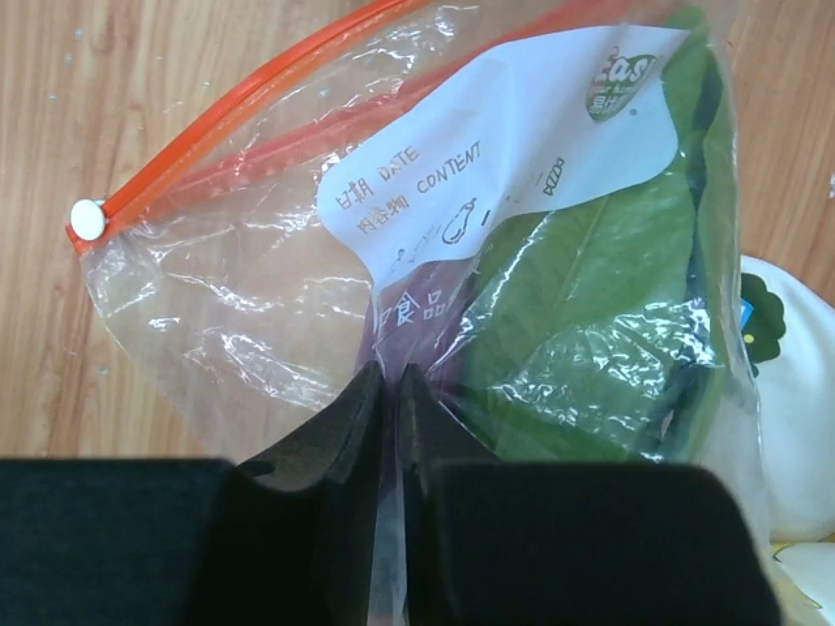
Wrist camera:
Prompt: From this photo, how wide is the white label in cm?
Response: 4.9 cm.

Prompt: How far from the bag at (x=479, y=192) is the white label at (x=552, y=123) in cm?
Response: 2.8 cm.

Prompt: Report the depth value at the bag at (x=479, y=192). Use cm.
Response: 14.7 cm.

